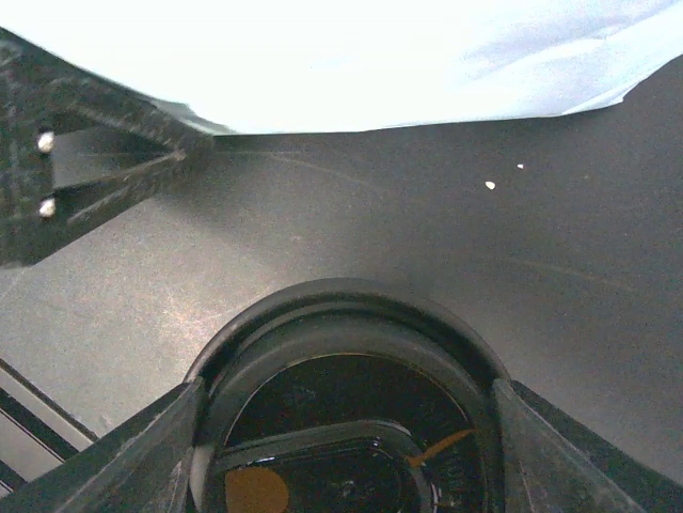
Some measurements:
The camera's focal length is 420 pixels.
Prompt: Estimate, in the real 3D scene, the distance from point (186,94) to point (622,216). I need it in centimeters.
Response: Approximately 20.4 cm.

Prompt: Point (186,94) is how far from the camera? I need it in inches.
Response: The depth is 5.9 in.

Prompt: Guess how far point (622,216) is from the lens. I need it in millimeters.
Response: Point (622,216) sits about 201 mm away.

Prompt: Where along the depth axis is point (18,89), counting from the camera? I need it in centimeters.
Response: Somewhere near 10.5 cm.

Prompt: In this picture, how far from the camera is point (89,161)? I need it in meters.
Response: 0.216 m.

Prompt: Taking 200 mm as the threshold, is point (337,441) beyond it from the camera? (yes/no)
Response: no

